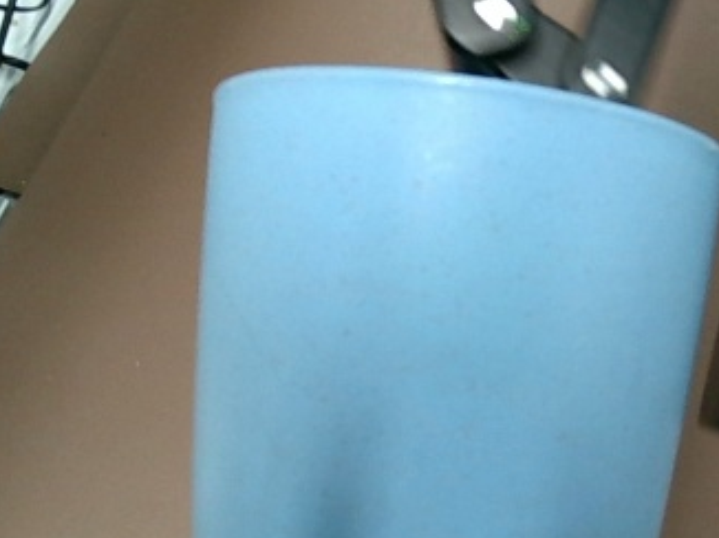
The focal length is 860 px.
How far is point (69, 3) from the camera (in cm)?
62.0
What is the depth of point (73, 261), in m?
0.539
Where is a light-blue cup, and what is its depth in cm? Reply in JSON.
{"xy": [455, 267], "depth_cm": 9.5}
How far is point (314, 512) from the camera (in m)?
0.103
